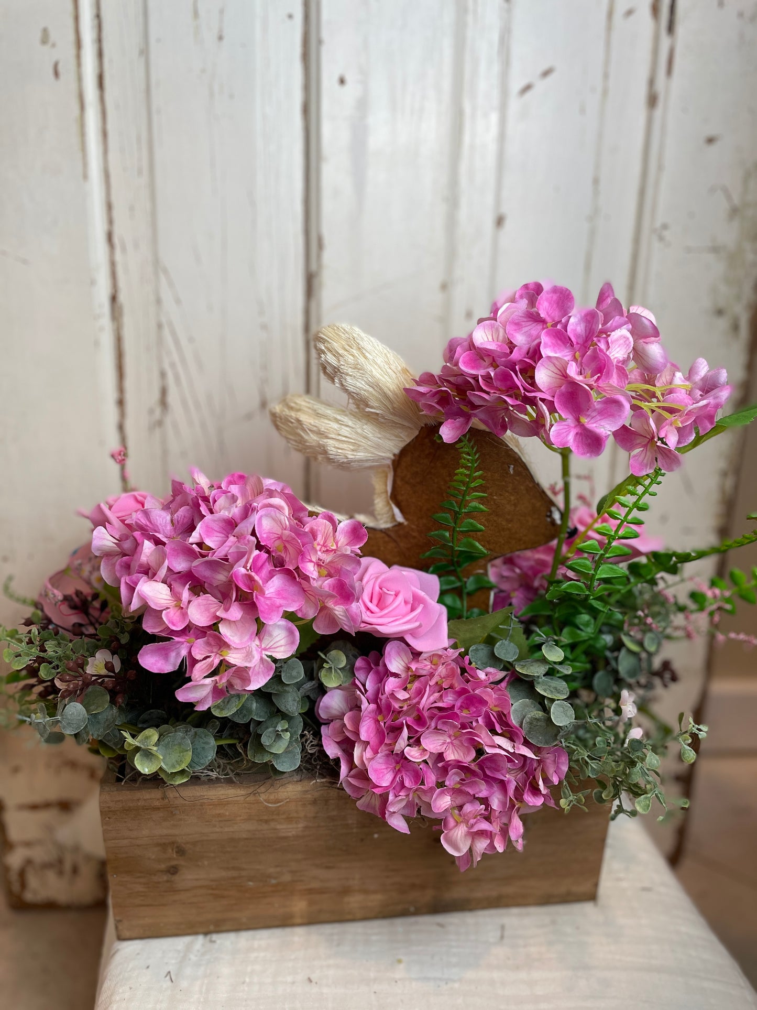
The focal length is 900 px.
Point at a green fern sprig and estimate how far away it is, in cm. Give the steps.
Pixel: (459, 536)
Opposite edges: (453, 617), (468, 435)
Apparent span = sqrt((468 - 453)^2 + (617 - 435)^2) = 183 px
True span ≈ 11.3 cm
Distance = focal length * true span / apparent span = 900 * 11.3 / 183 = 55.6 cm
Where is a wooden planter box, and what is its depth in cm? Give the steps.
Pixel: (314, 857)
Opposite edges: (108, 854), (596, 866)
Apparent span = sqrt((596 - 108)^2 + (866 - 854)^2) = 488 px
True span ≈ 30.6 cm
Distance = focal length * true span / apparent span = 900 * 30.6 / 488 = 56.4 cm
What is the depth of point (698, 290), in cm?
74.7
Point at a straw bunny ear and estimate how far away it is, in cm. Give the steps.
Pixel: (338, 433)
Opposite edges: (271, 415), (399, 448)
Apparent span = sqrt((399 - 271)^2 + (448 - 415)^2) = 132 px
True span ≈ 8.5 cm
Distance = focal length * true span / apparent span = 900 * 8.5 / 132 = 58.0 cm
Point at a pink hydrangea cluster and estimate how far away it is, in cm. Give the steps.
Pixel: (572, 378)
Opposite edges: (424, 372), (724, 402)
Apparent span = sqrt((724 - 424)^2 + (402 - 372)^2) = 301 px
True span ≈ 16.8 cm
Distance = focal length * true span / apparent span = 900 * 16.8 / 301 = 50.2 cm
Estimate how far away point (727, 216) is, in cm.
73.2
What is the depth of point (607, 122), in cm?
69.7
